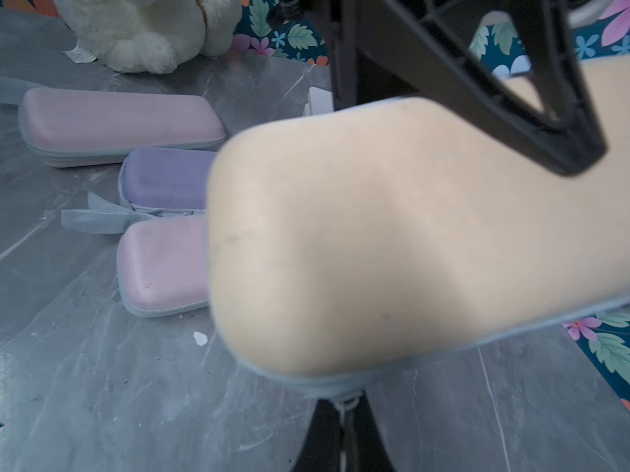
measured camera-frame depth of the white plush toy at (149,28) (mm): 357
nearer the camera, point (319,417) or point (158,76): point (319,417)
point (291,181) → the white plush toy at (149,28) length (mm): 422
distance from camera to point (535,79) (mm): 84
